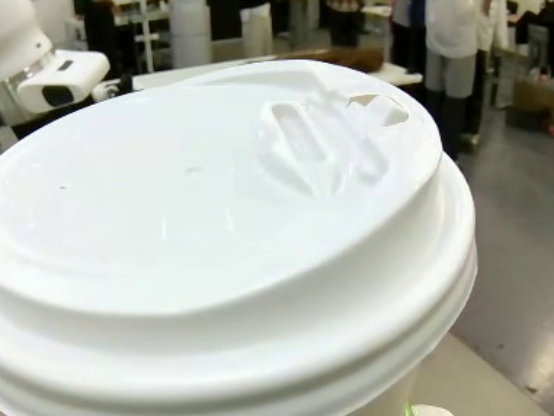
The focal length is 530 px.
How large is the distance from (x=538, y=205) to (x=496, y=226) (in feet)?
1.39

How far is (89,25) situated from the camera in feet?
13.01

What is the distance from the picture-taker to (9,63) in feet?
1.45

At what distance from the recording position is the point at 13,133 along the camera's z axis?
48.5 cm

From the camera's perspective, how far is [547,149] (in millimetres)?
3642

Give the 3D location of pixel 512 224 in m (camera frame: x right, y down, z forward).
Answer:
(1.287, 0.078, 2.692)

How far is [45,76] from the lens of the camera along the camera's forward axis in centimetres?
45.9

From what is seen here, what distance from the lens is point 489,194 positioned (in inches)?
118.02

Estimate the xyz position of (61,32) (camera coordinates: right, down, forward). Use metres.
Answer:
(-2.450, -2.083, 5.590)

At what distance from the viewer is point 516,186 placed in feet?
10.11

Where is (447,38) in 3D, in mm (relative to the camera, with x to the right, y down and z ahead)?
(999, -971, 2855)

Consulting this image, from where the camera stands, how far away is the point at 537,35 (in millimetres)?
3746

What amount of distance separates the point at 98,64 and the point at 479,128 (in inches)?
154.81

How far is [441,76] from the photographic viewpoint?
10.157 ft
